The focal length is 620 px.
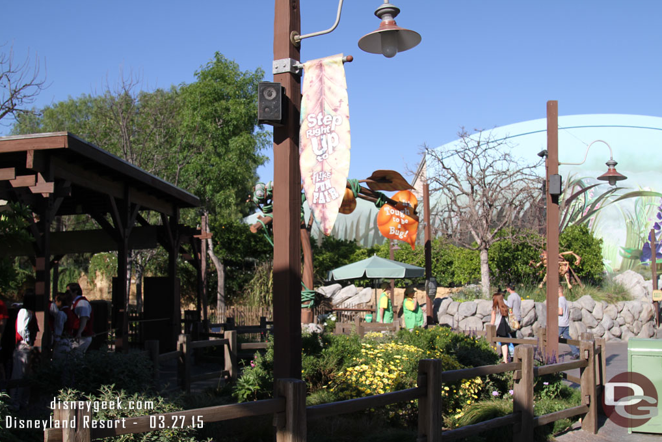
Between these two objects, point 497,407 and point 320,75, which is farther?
point 497,407

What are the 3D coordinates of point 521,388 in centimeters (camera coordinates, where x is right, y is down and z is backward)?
(209, 183, -674)

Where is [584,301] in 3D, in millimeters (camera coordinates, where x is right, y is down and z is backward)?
(8115, 2556, -19656)

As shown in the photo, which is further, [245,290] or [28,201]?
[245,290]

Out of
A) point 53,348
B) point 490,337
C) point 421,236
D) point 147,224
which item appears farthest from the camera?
point 421,236

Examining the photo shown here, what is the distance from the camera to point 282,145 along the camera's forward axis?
5.21 metres

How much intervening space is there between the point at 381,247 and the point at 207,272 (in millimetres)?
8024

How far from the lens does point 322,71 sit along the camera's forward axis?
4.99 metres

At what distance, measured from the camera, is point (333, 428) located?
6684 millimetres

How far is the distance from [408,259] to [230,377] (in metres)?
18.2

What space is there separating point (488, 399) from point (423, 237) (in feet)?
94.3

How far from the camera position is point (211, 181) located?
981 inches

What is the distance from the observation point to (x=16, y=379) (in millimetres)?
7266

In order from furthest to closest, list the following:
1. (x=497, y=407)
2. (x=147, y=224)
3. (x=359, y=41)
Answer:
(x=147, y=224) → (x=497, y=407) → (x=359, y=41)

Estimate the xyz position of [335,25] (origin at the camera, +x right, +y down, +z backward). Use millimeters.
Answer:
(42, -1663, -5242)

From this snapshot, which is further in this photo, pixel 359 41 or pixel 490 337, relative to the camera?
pixel 490 337

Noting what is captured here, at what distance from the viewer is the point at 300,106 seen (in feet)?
17.5

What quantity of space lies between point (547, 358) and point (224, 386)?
5.40m

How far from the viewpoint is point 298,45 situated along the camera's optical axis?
17.9ft

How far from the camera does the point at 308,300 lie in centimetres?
1034

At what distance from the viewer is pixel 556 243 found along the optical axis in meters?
11.2

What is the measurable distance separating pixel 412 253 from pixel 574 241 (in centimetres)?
683

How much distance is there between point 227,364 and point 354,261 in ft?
57.7
